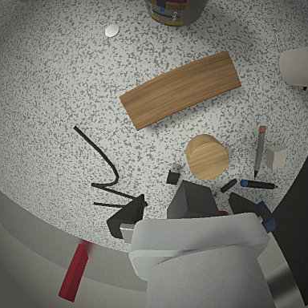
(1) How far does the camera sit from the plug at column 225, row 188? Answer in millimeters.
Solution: Roughly 194 mm.
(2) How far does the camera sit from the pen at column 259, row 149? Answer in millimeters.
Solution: Roughly 165 mm.
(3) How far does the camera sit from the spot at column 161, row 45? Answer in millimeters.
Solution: Roughly 133 mm.
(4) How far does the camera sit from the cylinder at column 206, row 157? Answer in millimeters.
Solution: Roughly 149 mm.
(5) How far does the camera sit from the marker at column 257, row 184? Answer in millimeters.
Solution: Roughly 185 mm.
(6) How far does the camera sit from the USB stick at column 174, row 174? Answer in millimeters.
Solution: Roughly 191 mm.
